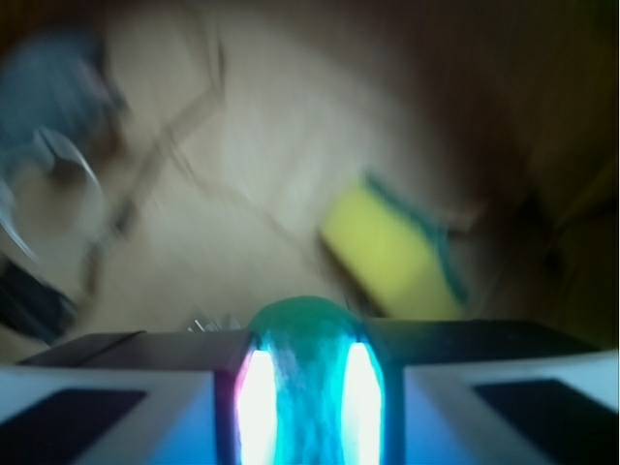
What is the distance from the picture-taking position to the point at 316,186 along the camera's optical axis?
5.71 inches

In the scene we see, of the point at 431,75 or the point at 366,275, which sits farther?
the point at 431,75

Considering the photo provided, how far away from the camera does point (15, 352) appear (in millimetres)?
138

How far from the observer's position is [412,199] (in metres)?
0.14

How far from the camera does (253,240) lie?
0.14 meters

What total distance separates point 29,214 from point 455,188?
0.642 ft

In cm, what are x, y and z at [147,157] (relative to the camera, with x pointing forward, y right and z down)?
(14.3, -6.7, -3.6)

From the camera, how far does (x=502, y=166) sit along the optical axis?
130mm

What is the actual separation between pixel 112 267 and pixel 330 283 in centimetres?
9.9

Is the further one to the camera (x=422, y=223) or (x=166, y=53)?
(x=166, y=53)

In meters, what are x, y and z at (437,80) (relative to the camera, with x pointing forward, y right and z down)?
(0.126, 0.058, -0.064)

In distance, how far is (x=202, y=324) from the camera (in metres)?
0.14

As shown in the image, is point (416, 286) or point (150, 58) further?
point (150, 58)

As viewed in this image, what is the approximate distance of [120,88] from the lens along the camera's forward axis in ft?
0.47

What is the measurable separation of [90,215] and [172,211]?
0.04 metres

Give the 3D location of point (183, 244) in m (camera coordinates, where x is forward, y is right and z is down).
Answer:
(0.144, -0.050, 0.003)

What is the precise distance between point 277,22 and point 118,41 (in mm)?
75

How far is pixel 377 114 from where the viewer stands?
142 millimetres

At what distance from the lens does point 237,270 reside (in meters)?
0.14

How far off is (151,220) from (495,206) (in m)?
0.15

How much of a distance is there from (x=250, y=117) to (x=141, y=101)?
51 millimetres
